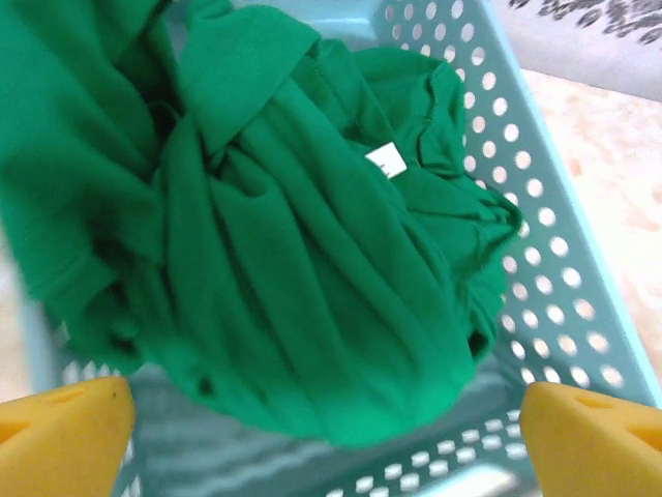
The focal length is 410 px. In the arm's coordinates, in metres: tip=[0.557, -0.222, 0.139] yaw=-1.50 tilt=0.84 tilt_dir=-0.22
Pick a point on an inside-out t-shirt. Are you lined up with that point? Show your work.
Inside-out t-shirt: at (311, 260)
Spot straight below the gripper: (287, 399)
Error right in the image ≈ 0.004 m
Error up in the image ≈ 0.044 m
Image right, in the arm's axes = (cos(yaw), sin(yaw)) = (cos(-1.50), sin(-1.50)) = (0.071, -0.997)
Image up, in the arm's axes = (-sin(yaw), cos(yaw)) = (0.997, 0.071)
Move = error right · image right + error up · image up = 0.004 · (0.071, -0.997) + 0.044 · (0.997, 0.071) = (0.044, -0.001) m
Target = tip + move = (0.557, -0.222) + (0.044, -0.001) = (0.601, -0.223) m
Length of the move = √(0.044² + (-0.001)²) = 0.044 m
Lined up (within 0.02 m)? 0.044 ≥ 0.02, so no
